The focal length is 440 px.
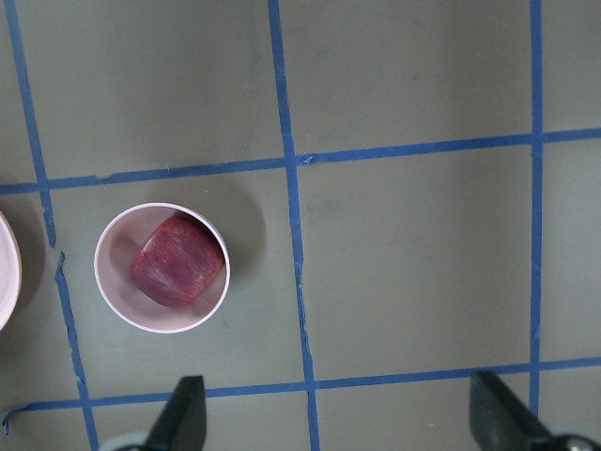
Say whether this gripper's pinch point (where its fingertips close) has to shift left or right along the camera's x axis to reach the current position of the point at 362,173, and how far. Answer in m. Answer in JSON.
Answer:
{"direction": "right", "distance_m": 0.047}

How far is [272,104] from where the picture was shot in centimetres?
40.7

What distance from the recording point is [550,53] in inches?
15.61

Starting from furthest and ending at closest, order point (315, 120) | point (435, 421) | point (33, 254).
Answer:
point (435, 421), point (33, 254), point (315, 120)

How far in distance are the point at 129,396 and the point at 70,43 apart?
0.359m

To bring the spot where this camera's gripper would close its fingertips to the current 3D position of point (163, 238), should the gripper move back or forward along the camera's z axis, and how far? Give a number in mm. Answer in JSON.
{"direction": "forward", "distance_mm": 210}

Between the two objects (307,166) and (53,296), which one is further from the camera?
(53,296)

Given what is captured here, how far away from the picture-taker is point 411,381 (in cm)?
46.1

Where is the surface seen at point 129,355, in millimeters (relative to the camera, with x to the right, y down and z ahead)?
(-182, 136, 460)

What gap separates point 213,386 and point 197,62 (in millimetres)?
328

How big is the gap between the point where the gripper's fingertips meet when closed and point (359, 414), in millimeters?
344

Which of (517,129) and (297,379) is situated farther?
(297,379)

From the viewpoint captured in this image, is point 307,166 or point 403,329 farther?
point 403,329

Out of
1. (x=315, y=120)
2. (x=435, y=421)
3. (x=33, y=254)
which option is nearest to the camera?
(x=315, y=120)

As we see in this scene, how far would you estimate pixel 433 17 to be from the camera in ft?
1.285

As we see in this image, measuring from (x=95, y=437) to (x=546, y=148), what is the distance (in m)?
0.555

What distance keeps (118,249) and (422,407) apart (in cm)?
35.0

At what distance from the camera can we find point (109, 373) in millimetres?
463

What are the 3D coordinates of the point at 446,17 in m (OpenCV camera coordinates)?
(0.130, -0.189, 0.392)

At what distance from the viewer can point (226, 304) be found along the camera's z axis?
1.468 feet

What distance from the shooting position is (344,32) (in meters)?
0.395

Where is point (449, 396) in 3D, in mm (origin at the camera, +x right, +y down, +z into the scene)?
(157, 180, 464)

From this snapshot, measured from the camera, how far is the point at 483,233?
0.429 meters

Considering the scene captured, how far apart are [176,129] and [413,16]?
241mm

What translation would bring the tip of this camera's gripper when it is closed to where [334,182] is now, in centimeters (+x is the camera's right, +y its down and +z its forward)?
(2.0, -10.1, 26.0)

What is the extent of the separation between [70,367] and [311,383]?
25.6cm

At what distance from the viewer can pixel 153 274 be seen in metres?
0.370
